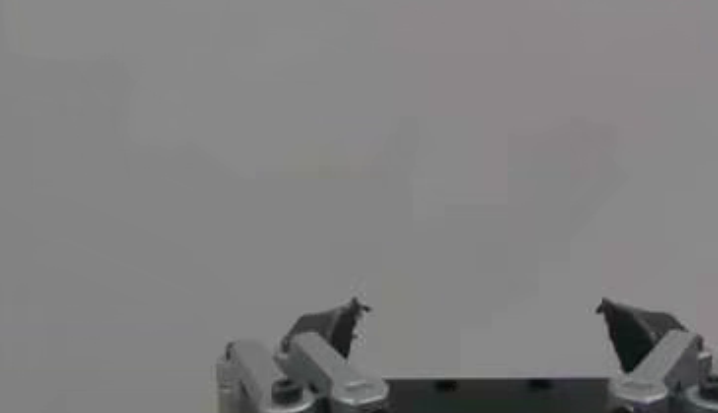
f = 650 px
Question: Can you tell how far the spot at pixel (x=408, y=46) is from the camera? Roughly is fine.
Answer: 0.57 m

Question: What depth would a depth sensor at the camera report for the spot at pixel (x=581, y=120)? Roughly is fine.
Answer: 0.57 m

Question: Next, the distance between the spot at pixel (x=689, y=211) and the spot at pixel (x=404, y=272). Roughly is fine.
Answer: 0.27 m

Question: Distance, the spot at pixel (x=573, y=105) to the spot at pixel (x=408, y=46)? Roughly is fine.
Answer: 0.16 m

Question: Looking at this photo, what's the depth of the spot at pixel (x=404, y=272)? Roughly is fine.
Answer: 0.59 m

